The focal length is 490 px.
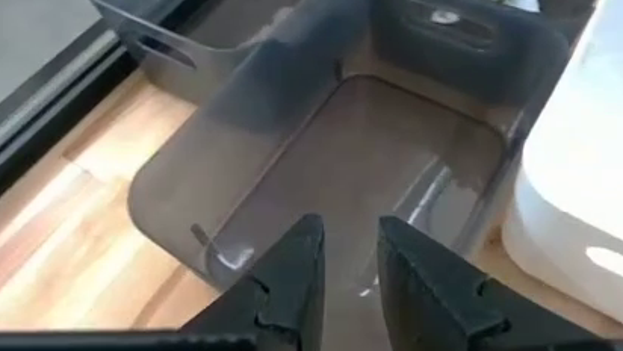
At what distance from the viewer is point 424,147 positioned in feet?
1.013

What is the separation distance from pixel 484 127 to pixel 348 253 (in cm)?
12.1

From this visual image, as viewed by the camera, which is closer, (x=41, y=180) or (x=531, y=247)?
(x=531, y=247)

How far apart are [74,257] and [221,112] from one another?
13.1cm

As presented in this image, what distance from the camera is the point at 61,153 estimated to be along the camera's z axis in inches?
13.08

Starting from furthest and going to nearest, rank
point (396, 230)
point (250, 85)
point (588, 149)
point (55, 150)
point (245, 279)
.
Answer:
point (55, 150)
point (588, 149)
point (250, 85)
point (396, 230)
point (245, 279)

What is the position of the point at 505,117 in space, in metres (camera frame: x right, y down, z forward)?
(0.123, -0.037, 0.310)

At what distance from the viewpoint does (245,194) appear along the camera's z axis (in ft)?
1.004

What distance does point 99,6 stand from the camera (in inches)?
11.27

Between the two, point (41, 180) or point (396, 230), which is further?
point (41, 180)

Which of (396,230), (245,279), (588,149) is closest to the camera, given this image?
(245,279)

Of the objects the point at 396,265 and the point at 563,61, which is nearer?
the point at 396,265

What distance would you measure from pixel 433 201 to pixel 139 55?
20.8 cm

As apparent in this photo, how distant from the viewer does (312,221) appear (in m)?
0.103

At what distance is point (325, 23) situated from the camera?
0.940ft

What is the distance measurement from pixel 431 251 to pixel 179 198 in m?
0.190

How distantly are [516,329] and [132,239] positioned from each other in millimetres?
269

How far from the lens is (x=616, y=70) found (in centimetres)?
32.4

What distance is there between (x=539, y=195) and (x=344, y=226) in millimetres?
116

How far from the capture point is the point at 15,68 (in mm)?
1768

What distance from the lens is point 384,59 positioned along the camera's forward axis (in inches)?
13.25

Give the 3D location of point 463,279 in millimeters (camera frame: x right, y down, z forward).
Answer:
(23, 16, 76)

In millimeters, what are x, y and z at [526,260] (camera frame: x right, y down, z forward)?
(111, 44, 255)
